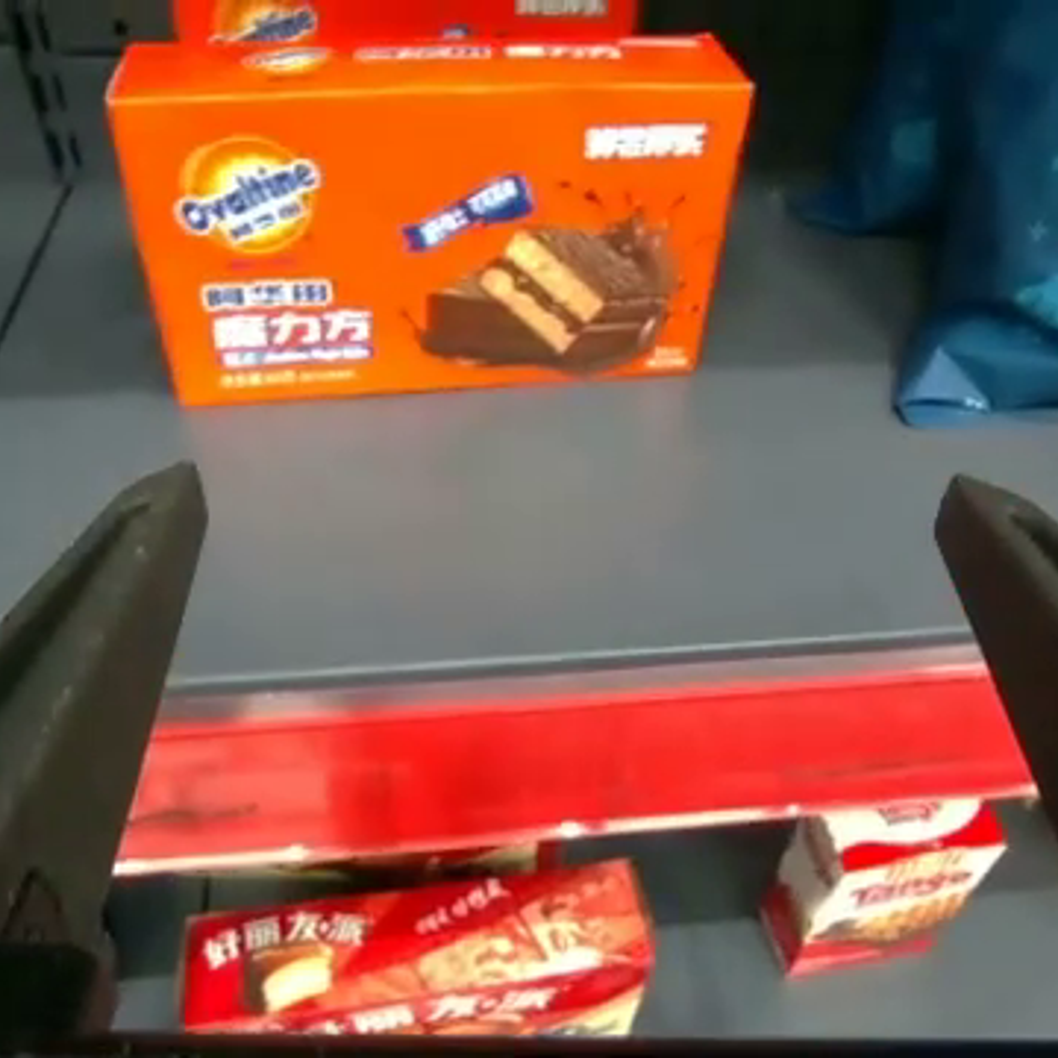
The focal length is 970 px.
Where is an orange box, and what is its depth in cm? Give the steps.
Pixel: (424, 207)
Opposite edges: (127, 202), (730, 202)
Size in pixels = 730 − 127 = 603 px
True size ≈ 17.8 cm
Depth = focal length × true size / size in pixels = 970 × 17.8 / 603 = 28.6 cm
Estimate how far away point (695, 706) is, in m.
0.250
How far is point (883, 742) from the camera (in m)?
0.262
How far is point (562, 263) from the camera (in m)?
0.306
